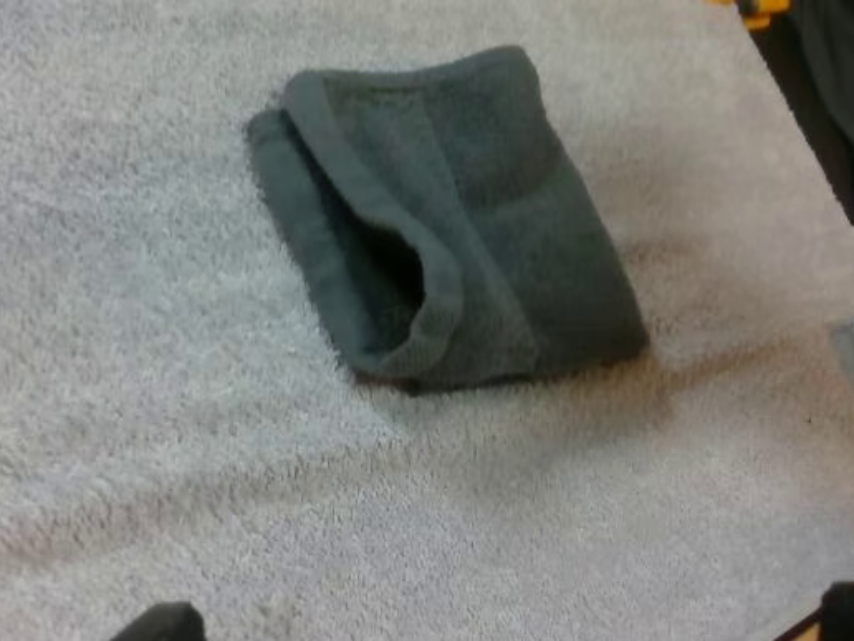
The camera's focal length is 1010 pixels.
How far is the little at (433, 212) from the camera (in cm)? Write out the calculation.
Physical size ~ 13.8 cm
Endpoints: (370, 71), (509, 380)
Size in the image = sqrt((509 - 370)**2 + (380 - 71)**2) = 339 px
Depth = focal length * physical size / size in the image = 1010 * 13.8 / 339 = 41.1 cm
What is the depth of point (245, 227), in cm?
37.8
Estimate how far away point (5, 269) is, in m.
0.320
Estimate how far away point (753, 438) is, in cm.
50.8
